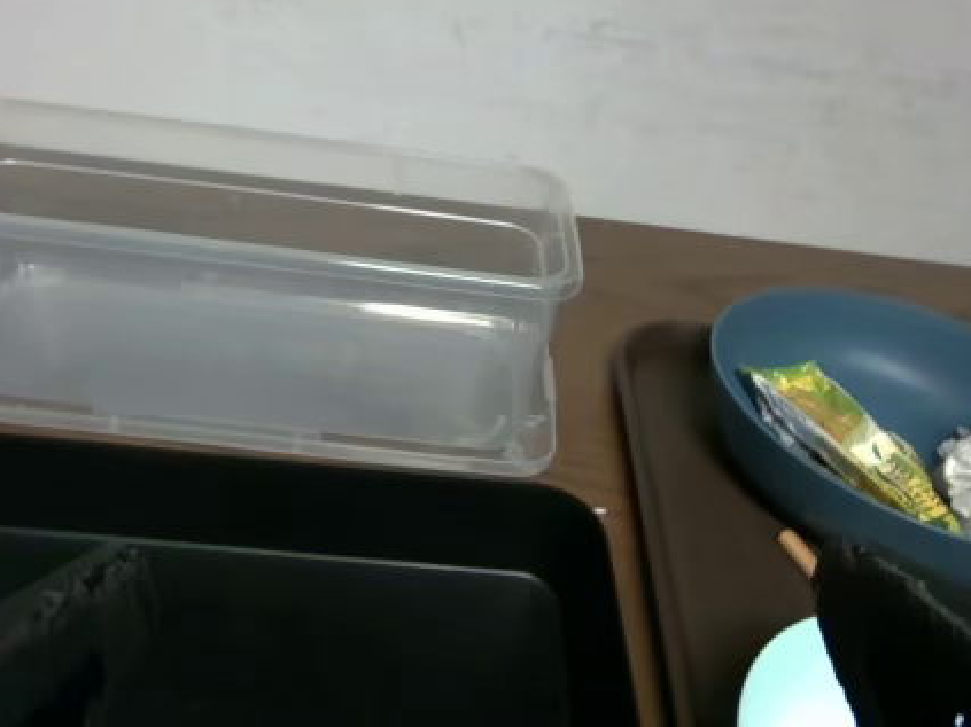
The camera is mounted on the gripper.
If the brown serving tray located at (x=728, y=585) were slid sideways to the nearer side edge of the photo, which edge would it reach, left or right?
Right.

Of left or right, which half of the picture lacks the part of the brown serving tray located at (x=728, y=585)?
Left.

